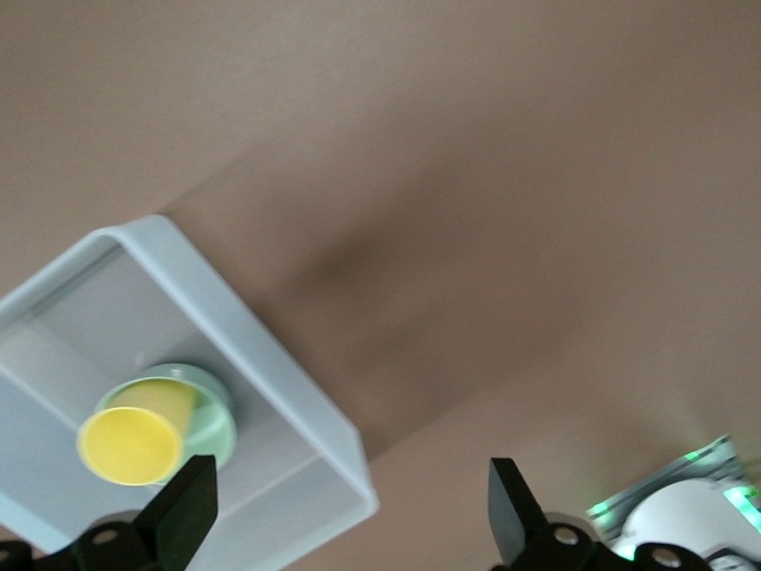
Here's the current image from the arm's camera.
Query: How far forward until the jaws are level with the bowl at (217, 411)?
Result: Approx. 262 millimeters.
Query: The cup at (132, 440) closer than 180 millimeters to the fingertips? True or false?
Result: False.
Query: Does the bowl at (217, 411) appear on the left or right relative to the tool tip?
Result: Left.
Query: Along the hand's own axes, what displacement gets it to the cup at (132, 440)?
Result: Left by 187 millimeters, then down by 72 millimeters, then forward by 188 millimeters.
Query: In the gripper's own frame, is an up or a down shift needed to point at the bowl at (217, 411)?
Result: Down.
